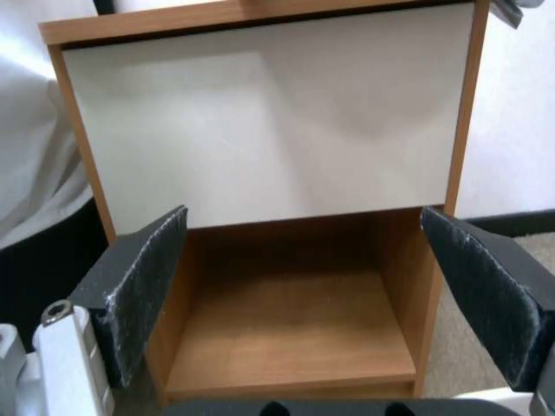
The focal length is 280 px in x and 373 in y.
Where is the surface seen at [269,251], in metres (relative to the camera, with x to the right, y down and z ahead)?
(-0.017, 0.072, 0.604)

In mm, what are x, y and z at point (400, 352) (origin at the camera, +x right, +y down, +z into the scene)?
(183, 163, 415)

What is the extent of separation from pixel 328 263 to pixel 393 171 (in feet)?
1.003

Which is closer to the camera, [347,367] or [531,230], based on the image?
[347,367]

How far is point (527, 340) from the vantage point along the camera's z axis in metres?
0.068

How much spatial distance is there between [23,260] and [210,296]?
29.9 centimetres

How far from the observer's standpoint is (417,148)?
0.882 ft

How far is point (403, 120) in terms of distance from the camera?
259mm

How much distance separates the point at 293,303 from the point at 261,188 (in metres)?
0.261

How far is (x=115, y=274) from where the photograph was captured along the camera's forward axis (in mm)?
79

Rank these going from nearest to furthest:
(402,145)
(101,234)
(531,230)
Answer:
1. (402,145)
2. (101,234)
3. (531,230)

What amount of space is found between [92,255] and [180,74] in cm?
21.7

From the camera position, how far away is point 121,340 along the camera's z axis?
7.4 cm

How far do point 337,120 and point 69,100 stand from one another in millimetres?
248

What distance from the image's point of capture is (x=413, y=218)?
14.85 inches

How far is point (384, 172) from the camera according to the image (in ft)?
0.912

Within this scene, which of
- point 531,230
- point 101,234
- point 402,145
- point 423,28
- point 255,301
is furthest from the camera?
point 531,230

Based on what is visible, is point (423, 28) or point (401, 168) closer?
point (423, 28)

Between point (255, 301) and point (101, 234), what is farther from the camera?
point (255, 301)

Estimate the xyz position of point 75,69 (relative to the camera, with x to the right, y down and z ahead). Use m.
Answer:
(-0.179, -0.091, 0.245)

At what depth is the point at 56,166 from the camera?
0.985ft

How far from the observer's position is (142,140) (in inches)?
10.55

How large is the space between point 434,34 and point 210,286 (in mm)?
467
